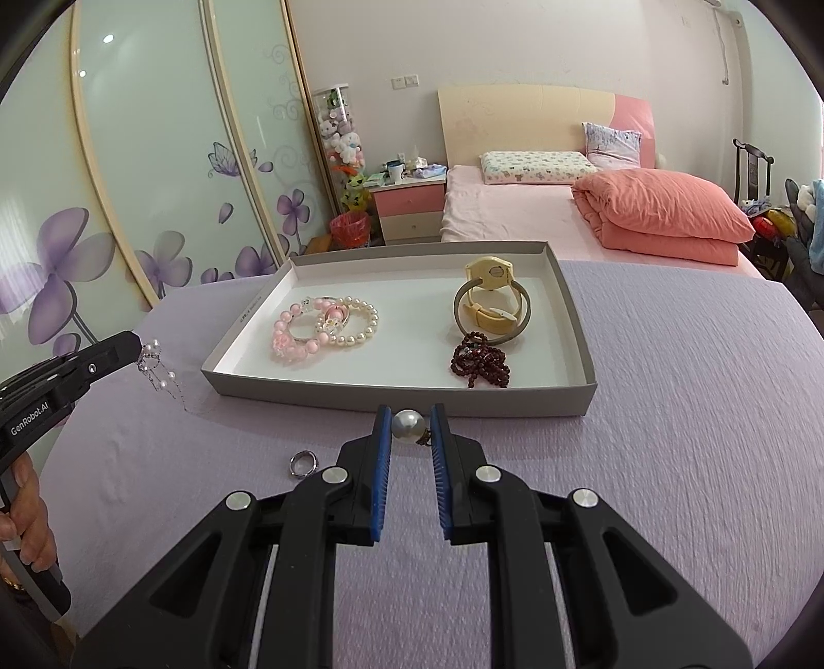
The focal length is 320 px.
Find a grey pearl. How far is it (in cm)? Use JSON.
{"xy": [407, 423], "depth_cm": 12.5}
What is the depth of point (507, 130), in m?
1.644
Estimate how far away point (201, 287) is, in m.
0.487
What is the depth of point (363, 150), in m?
1.934
